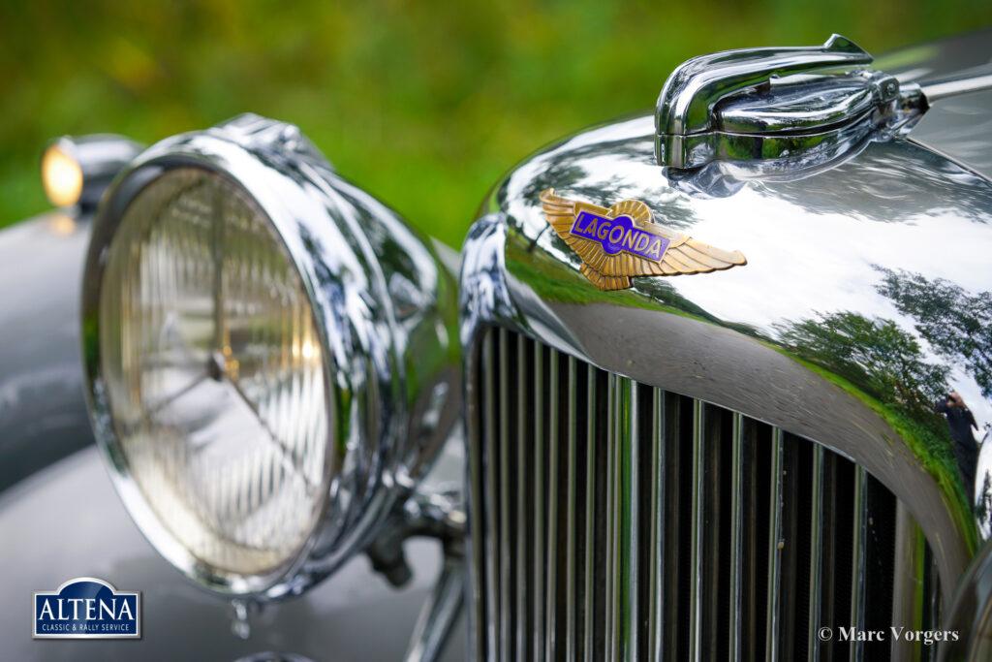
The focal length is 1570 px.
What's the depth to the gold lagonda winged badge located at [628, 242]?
I'd estimate 86.0 cm.

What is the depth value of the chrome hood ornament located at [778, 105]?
It's 86.5 cm away.

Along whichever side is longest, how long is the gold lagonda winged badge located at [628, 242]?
Best guess, 11.3 cm.

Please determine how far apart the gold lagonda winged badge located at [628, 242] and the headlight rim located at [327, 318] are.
About 21.2 cm.

